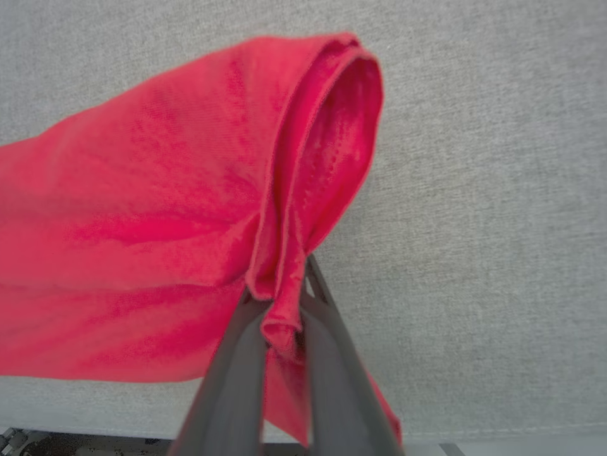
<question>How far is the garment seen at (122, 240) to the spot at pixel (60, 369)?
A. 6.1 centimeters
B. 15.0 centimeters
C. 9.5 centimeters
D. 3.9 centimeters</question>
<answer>C. 9.5 centimeters</answer>
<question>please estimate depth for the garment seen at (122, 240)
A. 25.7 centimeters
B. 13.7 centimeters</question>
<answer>B. 13.7 centimeters</answer>
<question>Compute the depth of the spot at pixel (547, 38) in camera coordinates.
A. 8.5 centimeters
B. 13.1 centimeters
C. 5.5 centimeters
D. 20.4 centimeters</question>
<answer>B. 13.1 centimeters</answer>
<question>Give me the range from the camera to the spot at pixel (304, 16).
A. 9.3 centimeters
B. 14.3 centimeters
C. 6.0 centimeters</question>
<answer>B. 14.3 centimeters</answer>
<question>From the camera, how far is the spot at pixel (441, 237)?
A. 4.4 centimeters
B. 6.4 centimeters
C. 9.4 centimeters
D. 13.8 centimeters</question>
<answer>D. 13.8 centimeters</answer>
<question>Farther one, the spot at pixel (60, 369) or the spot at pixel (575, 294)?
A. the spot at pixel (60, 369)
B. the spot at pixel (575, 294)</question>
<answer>A. the spot at pixel (60, 369)</answer>
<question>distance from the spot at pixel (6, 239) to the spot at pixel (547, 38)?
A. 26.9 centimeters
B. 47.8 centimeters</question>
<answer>A. 26.9 centimeters</answer>
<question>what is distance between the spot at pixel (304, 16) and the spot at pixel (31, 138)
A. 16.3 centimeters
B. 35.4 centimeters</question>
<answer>A. 16.3 centimeters</answer>
